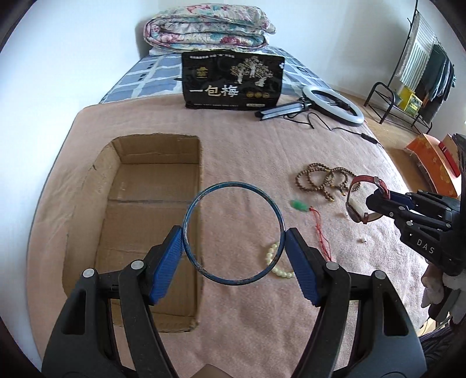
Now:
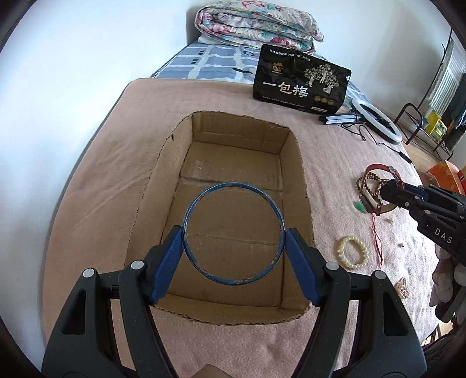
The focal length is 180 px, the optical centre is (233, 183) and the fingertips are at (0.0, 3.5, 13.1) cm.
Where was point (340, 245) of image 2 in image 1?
[268, 252]
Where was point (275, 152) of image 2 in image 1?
[195, 162]
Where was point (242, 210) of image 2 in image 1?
[157, 224]
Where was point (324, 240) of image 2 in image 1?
[245, 249]
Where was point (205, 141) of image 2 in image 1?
[131, 163]
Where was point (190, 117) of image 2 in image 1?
[111, 144]
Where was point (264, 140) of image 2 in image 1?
[180, 152]
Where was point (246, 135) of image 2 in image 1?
[162, 151]
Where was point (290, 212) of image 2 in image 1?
[197, 224]
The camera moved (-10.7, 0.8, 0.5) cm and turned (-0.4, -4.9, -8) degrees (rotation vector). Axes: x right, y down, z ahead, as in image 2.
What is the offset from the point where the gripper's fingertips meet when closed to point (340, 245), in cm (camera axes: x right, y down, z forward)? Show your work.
Match in image 1: (268, 252)
Lens distortion: too large to triangulate
Depth ≈ 22.5 cm
Right of the camera ≈ 16.2 cm
Down from the camera ≈ 9.4 cm
From the fingertips = (right, down, depth) - fingertips = (16.2, 9.4, 22.5) - (0.0, 3.5, 13.1) = (16.2, 5.9, 9.4) cm
Between the fingers? no
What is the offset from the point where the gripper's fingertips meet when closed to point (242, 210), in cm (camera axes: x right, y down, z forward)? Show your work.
Match in image 1: (157, 224)
Lens distortion: too large to triangulate
Depth ≈ 23.8 cm
Right of the camera = (x - centre x) · depth / focal length = (242 - 233) · 23.8 / 180 = 1.2 cm
Down from the camera = (y - centre y) · depth / focal length = (210 - 183) · 23.8 / 180 = 3.6 cm
From the fingertips = (right, down, depth) - fingertips = (1.2, 3.6, 23.8) - (0.0, 3.5, 13.1) = (1.2, 0.1, 10.7) cm
Between the fingers? no
